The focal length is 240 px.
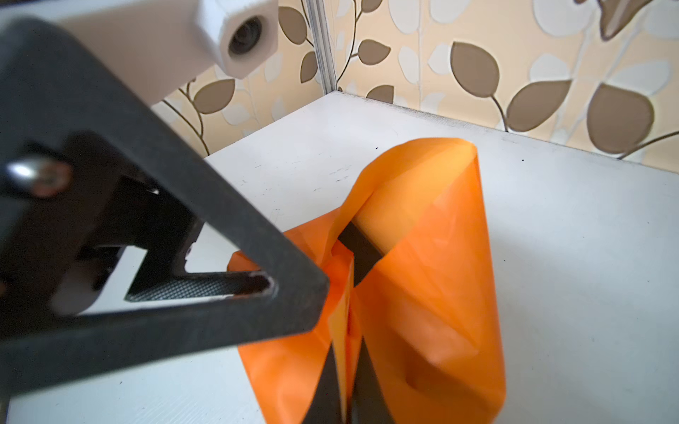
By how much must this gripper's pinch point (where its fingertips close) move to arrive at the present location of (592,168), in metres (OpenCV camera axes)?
(0.350, -0.101, 0.242)

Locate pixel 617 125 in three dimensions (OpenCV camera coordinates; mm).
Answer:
(398, -112, 348)

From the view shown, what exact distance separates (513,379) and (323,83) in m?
0.769

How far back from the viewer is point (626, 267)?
235mm

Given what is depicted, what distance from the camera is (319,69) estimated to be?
0.722m

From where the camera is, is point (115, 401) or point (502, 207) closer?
point (115, 401)

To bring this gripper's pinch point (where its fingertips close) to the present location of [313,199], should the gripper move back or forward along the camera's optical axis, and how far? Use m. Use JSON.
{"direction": "forward", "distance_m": 0.285}

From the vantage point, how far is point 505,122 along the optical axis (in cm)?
45.2

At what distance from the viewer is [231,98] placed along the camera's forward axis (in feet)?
1.941

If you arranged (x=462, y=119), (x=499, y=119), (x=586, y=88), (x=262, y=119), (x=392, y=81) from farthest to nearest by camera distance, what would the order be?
(x=262, y=119) → (x=392, y=81) → (x=462, y=119) → (x=499, y=119) → (x=586, y=88)

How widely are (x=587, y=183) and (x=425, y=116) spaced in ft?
0.963

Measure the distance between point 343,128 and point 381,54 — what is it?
0.672 ft

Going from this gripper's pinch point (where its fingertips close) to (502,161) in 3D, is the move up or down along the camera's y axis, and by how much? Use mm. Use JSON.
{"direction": "up", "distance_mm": 117}

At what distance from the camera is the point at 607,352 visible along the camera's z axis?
0.632 ft

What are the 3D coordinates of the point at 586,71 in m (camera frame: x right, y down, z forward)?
(0.347, -0.184, 0.344)

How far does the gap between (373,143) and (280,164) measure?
0.610 feet

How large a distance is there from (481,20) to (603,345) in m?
0.453

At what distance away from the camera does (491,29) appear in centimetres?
39.8

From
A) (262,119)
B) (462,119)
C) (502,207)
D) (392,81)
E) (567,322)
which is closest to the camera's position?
(567,322)

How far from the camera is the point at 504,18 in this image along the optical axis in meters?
0.378

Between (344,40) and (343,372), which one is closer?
(343,372)

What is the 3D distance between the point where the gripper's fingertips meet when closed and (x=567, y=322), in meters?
0.234

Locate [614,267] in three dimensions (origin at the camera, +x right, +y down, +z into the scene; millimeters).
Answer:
(267, 58, 237)

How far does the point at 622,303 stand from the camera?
0.214 m

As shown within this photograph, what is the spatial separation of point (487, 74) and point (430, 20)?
0.484ft

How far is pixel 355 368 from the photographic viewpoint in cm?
7.1

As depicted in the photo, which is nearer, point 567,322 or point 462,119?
point 567,322
